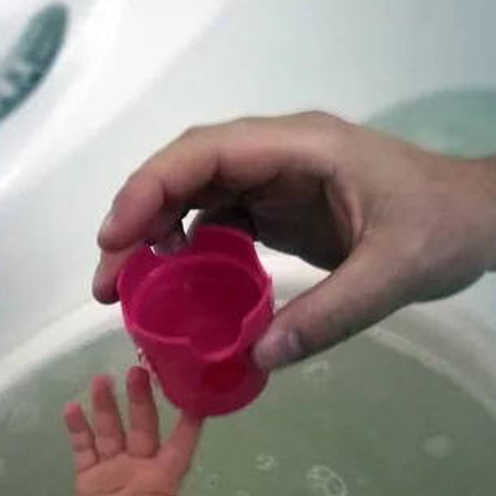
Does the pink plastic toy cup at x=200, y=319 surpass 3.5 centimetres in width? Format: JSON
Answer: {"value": true}
